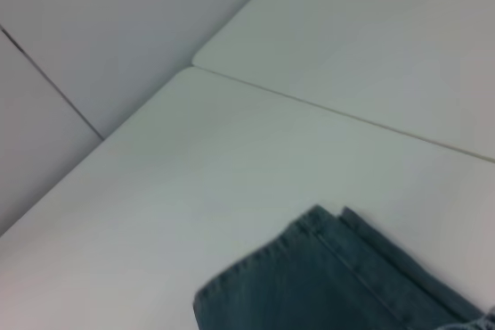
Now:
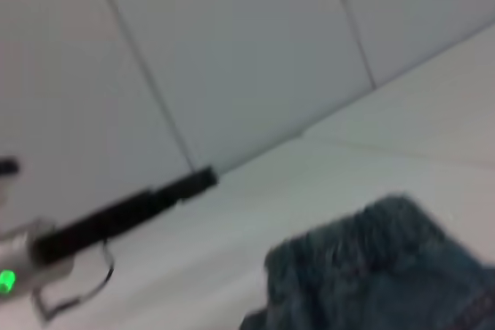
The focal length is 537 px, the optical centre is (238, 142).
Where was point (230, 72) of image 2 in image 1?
[102, 14]
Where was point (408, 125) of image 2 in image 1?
[294, 53]
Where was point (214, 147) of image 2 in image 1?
[104, 95]
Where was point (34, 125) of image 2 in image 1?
out of view
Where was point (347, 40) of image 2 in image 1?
out of view
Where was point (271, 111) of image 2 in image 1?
[156, 43]
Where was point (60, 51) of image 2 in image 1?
out of view
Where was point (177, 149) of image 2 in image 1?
[66, 108]
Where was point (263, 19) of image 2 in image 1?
out of view
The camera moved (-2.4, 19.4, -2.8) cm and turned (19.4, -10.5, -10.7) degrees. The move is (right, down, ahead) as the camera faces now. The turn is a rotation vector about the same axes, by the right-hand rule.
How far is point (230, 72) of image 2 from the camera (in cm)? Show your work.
Same point in image 1: (102, 14)
Lens distortion: small
Corrected for the turn = (102, 14) rotated by (-19.4, 10.5, 10.7) degrees = (214, 186)
Shift in y = 186 - 72 = 114 px
Pixels from centre = 186 - 142 = 44 px
Depth = (focal length * move down - pixels from centre * move ahead) / shift = (537 * 19.4 - 44 * (-2.8)) / 114 = (10417.8 - (-123.2)) / 114 = 10541 / 114 = 92.5 cm
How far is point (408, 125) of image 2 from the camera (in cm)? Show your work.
Same point in image 1: (294, 53)
Lens distortion: small
Corrected for the turn = (294, 53) rotated by (-19.4, 10.5, 10.7) degrees = (397, 258)
Shift in y = 258 - 125 = 133 px
Pixels from centre = 258 - 142 = 116 px
Depth = (focal length * move down - pixels from centre * move ahead) / shift = (537 * 19.4 - 116 * (-2.8)) / 133 = (10417.8 - (-324.8)) / 133 = 10742.6 / 133 = 80.8 cm
